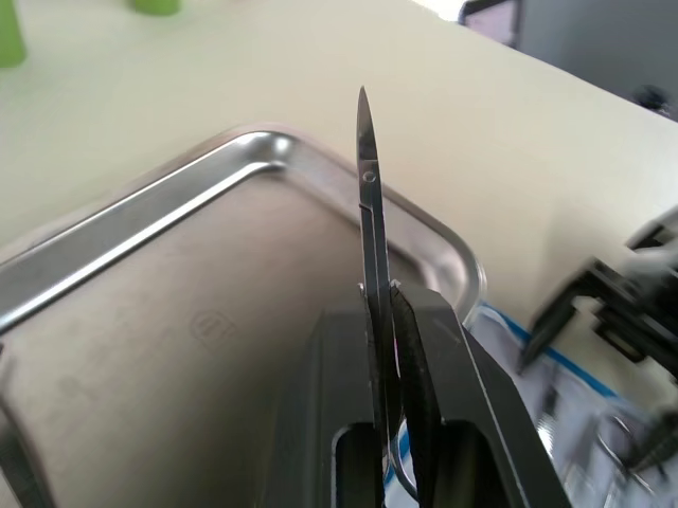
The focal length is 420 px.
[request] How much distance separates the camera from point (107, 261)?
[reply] approx. 250mm
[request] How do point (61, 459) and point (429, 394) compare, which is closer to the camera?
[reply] point (429, 394)
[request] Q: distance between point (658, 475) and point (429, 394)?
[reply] approx. 250mm
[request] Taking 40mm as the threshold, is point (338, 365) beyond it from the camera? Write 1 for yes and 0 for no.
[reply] 1
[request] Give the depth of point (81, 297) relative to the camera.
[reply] approx. 236mm
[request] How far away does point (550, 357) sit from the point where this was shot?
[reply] approx. 262mm
